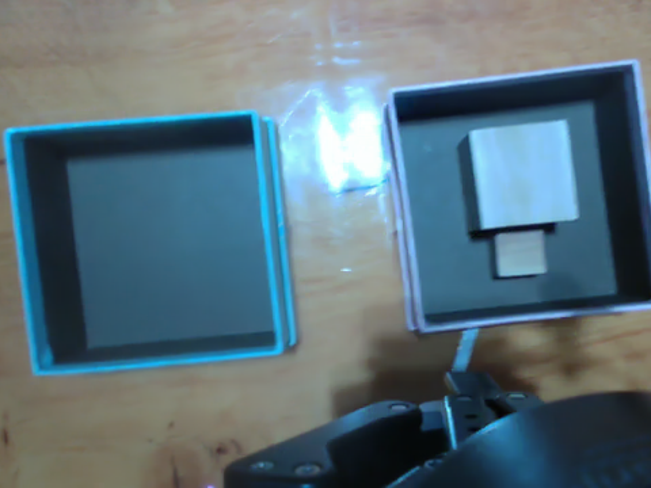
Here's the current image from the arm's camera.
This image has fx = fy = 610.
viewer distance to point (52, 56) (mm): 443
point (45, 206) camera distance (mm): 400
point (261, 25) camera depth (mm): 435
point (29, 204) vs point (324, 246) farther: point (324, 246)
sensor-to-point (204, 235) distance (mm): 436
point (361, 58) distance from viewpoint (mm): 432
